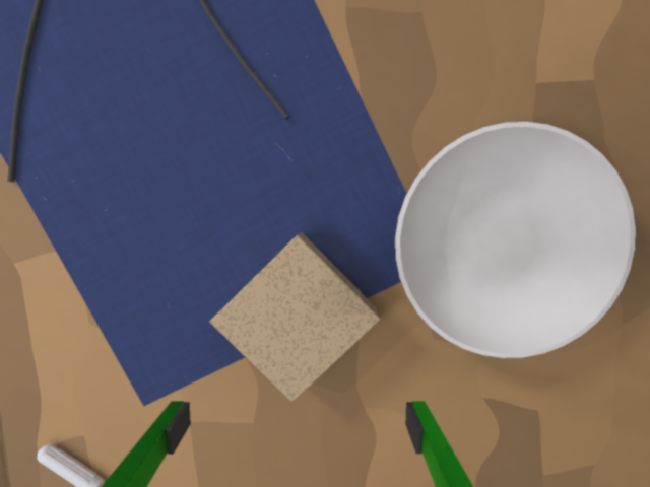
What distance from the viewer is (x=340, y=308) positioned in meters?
0.231

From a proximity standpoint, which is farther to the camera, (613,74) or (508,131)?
(613,74)

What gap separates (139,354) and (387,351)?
19.5 cm

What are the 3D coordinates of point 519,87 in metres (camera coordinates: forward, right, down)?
(0.248, 0.141, -0.113)

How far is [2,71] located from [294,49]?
0.217 meters

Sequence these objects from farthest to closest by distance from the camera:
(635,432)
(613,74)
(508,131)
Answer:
(635,432) → (613,74) → (508,131)

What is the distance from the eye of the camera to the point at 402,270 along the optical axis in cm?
22.6

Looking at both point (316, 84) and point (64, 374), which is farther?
point (64, 374)

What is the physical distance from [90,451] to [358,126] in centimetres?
33.6

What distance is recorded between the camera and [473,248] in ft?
0.836

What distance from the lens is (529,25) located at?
0.803 feet

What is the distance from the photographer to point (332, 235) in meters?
0.260

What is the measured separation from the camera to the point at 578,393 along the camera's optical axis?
0.268 m

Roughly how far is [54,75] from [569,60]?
1.232 ft

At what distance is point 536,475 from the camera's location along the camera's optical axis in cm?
27.4

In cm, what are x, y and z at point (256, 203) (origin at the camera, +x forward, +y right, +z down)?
(25.9, -5.2, -3.0)

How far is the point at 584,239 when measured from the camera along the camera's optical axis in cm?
24.2
